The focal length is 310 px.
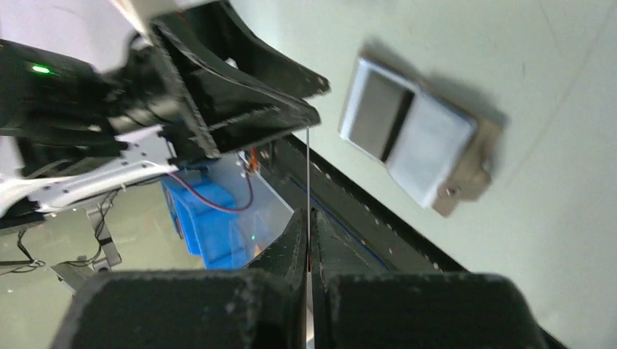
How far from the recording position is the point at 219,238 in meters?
0.780

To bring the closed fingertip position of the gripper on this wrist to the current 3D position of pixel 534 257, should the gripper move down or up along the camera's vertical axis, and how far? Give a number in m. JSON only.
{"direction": "down", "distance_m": 0.047}

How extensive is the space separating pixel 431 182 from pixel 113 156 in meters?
0.296

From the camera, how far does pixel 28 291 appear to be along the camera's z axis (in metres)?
2.894

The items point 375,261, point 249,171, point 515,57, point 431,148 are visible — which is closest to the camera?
point 515,57

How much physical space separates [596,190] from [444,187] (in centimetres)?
10.1

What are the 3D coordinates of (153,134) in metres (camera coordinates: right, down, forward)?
(-0.248, -0.065, 0.492)

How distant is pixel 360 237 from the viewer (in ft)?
1.368

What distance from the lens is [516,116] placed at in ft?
0.742

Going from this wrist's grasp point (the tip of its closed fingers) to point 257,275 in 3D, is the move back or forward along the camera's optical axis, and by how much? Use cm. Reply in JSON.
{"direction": "back", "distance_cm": 11.5}

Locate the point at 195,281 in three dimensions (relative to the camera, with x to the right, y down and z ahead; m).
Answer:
(-0.012, 0.011, 0.034)

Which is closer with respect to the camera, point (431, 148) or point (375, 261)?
point (431, 148)

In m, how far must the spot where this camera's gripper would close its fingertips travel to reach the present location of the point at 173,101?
0.165

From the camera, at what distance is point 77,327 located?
0.031m

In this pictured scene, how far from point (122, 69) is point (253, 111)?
12.4 centimetres

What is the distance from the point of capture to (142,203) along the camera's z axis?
3.162 meters

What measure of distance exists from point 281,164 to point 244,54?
0.270 metres

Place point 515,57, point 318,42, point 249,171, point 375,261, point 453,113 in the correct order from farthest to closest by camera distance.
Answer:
point 249,171, point 375,261, point 318,42, point 453,113, point 515,57

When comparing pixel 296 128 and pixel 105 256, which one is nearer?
pixel 296 128

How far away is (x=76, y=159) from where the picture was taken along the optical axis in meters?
0.276

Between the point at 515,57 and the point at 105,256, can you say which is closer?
the point at 515,57

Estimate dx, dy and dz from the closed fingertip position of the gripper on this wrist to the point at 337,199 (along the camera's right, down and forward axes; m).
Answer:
(0.038, 0.016, 0.287)

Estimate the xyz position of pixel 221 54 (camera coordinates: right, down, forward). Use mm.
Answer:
(-77, -104, 267)

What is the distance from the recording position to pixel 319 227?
112 mm

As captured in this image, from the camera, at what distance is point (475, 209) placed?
27.5 centimetres

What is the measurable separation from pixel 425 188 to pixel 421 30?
13.8 cm

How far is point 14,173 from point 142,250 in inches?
122.72
